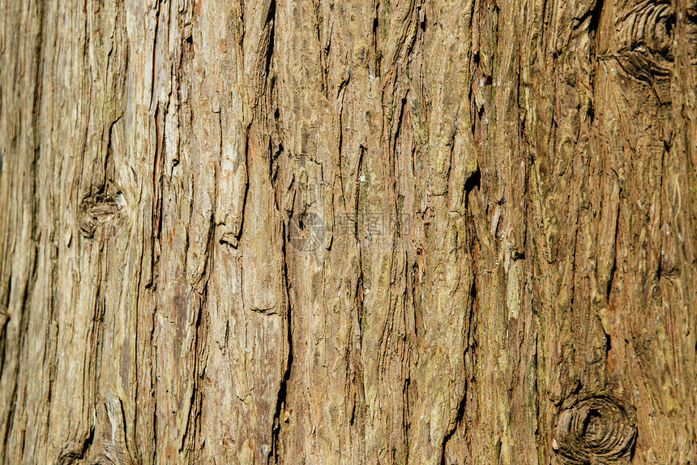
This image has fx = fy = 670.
the bark knot at (95, 213) distance from the spot at (452, 81): 24.9 centimetres
the spot at (527, 346) distance from the spot at (24, 389): 35.0 centimetres
the bark knot at (95, 213) distance from viewpoint: 44.7 centimetres
the spot at (452, 81) depth: 40.2 centimetres
the spot at (527, 346) z-depth: 40.5 centimetres
